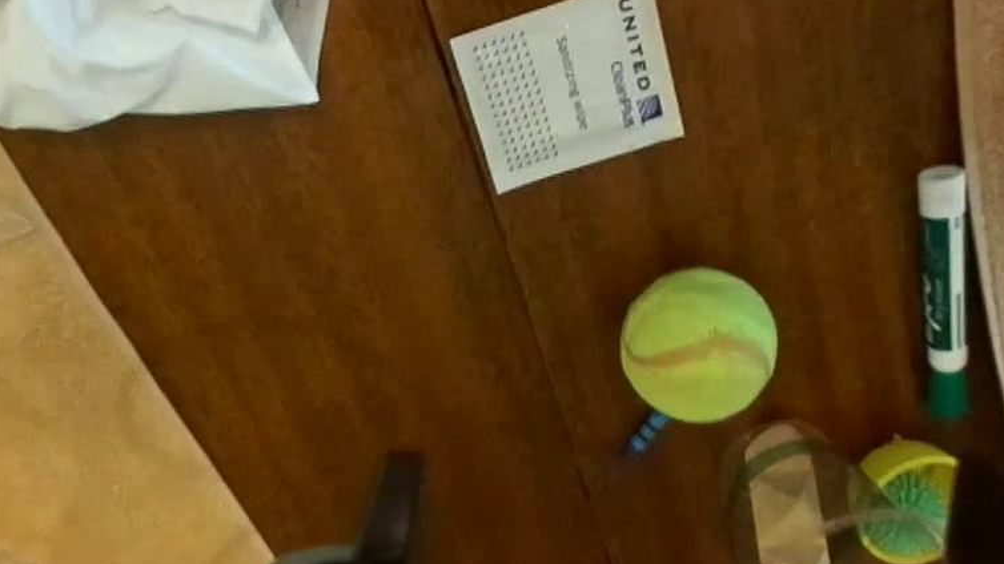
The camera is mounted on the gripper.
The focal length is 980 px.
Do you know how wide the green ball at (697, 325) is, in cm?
6.1
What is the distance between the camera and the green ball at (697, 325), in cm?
38.0
